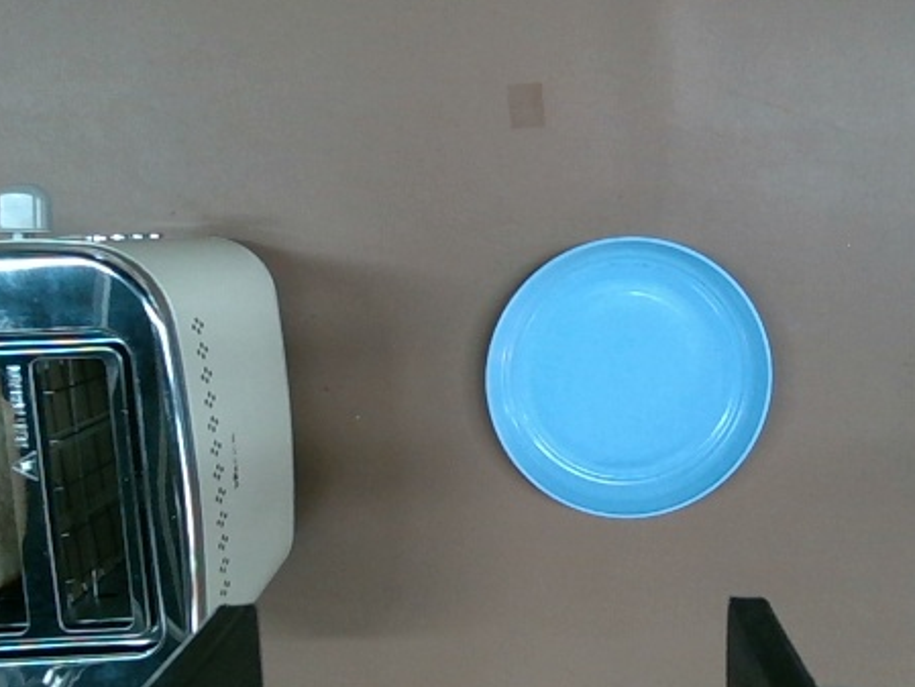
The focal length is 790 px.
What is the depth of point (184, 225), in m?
0.542
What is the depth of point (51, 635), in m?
0.395
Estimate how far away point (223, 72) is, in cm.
53.0
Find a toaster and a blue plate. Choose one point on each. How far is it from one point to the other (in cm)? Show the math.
Toaster: pixel (131, 347), depth ~ 37.4 cm
Blue plate: pixel (630, 361), depth ~ 55.8 cm
Gap in the image plane ~ 25.7 cm
Depth gap = 55.8 - 37.4 = 18.4 cm
Total distance = sqrt(gap in the image plane**2 + depth gap**2) = sqrt(25.7**2 + 18.4**2) = 31.6 cm
